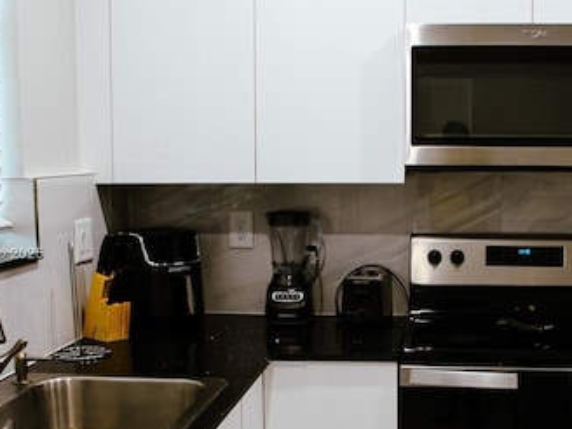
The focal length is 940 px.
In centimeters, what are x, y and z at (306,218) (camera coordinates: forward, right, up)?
(288, 6, -1)

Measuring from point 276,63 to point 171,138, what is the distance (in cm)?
37

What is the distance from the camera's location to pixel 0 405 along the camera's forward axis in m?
2.01

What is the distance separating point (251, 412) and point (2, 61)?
107 centimetres

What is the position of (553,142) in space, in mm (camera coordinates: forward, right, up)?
(2501, 724, 197)

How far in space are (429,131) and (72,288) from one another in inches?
42.3

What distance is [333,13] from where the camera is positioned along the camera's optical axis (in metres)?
2.64

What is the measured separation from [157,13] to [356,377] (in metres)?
1.16

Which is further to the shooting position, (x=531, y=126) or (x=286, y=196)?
(x=286, y=196)

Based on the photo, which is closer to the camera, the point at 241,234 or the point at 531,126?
the point at 531,126

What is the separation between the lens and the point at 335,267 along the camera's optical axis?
3.00 m

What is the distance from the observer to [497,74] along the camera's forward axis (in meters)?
2.51

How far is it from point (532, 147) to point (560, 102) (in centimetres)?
14

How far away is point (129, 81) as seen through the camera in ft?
9.02

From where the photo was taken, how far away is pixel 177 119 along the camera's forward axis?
108 inches

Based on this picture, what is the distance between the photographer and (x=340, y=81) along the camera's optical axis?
264 centimetres

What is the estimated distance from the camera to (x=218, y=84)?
2.70 m

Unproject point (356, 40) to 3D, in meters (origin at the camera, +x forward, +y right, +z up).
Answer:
(2.63, 0.20, 0.48)

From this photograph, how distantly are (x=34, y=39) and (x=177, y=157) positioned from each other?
1.61 feet

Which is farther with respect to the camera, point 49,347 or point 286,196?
point 286,196

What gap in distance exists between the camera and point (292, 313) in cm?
280
